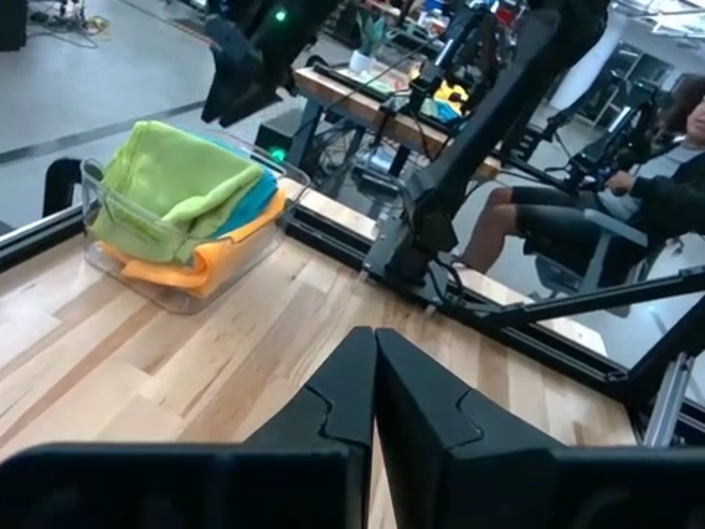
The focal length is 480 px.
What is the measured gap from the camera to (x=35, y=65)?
2890 mm

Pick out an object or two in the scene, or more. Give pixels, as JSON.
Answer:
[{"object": "person", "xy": [688, 132]}]

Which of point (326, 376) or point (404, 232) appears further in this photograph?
point (404, 232)

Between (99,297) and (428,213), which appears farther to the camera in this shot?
(428,213)

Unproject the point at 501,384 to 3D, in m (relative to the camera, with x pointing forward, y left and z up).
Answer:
(0.612, -0.190, -0.153)

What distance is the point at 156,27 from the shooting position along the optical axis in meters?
4.532

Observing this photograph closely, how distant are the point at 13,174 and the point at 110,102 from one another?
3.672ft

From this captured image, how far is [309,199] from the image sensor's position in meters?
0.817

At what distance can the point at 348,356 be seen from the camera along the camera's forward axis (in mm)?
87

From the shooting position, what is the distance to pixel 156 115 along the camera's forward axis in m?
2.972

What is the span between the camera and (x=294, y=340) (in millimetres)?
528

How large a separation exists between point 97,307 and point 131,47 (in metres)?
4.123

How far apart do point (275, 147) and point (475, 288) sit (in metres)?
1.556

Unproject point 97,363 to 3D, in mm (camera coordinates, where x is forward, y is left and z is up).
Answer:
(404, 222, -86)

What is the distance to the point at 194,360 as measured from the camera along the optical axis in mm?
449

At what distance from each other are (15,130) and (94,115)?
503mm

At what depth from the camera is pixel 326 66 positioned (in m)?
1.795
